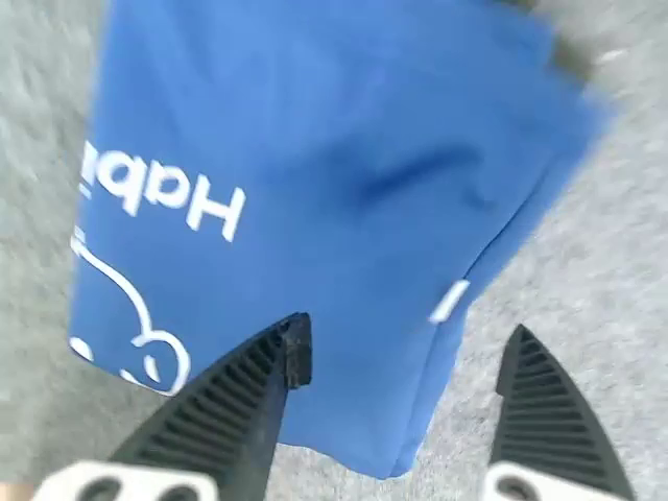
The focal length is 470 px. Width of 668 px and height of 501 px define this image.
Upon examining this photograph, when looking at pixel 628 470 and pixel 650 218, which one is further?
pixel 628 470

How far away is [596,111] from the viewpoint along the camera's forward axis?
164mm

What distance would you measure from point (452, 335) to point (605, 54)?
17.1cm

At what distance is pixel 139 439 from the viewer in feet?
0.27

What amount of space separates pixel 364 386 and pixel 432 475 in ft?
0.48

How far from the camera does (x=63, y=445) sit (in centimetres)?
24.2

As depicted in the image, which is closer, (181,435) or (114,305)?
(181,435)

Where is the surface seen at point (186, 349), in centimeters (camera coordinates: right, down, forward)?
(-6.3, 3.9, 18.7)

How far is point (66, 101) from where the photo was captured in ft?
0.67

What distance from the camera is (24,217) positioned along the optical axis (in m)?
0.21

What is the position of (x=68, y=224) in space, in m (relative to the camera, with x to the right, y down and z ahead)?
(-0.126, -0.012, 0.217)

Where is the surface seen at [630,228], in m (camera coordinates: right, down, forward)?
(0.164, -0.013, 0.270)

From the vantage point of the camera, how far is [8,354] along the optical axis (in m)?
0.23

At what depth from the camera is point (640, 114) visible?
0.825 ft

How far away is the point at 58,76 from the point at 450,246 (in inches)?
7.02

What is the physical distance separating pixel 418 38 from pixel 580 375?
23.5cm

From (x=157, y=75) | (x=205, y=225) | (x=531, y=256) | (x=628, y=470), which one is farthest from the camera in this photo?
(x=628, y=470)

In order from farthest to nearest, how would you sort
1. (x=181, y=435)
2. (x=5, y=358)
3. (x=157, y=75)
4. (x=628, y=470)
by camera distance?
(x=628, y=470)
(x=5, y=358)
(x=157, y=75)
(x=181, y=435)

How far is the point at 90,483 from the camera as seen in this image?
0.07 m

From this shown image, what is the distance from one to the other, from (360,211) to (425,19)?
0.225ft

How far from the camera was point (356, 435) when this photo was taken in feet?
0.60

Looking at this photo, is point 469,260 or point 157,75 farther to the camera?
point 469,260

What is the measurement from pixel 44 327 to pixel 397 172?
0.18 meters
